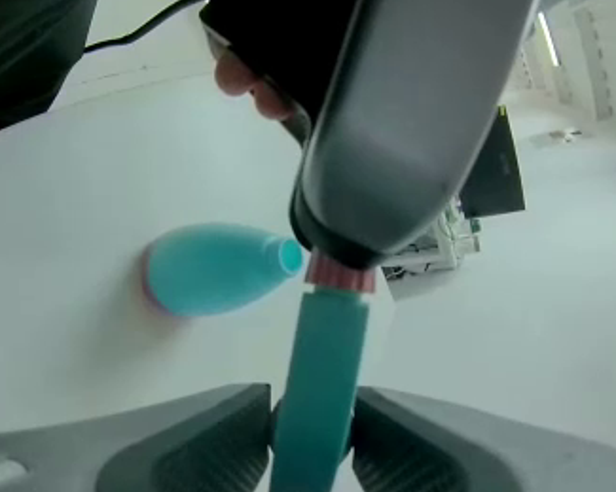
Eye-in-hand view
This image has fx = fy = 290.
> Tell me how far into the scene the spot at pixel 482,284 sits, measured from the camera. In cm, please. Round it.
142 cm
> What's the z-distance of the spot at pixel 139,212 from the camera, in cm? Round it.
23 cm
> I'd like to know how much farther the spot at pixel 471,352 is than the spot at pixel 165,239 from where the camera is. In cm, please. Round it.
91 cm
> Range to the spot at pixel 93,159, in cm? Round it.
20 cm
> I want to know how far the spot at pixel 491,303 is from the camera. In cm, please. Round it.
129 cm
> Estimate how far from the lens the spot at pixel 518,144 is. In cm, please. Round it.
229 cm
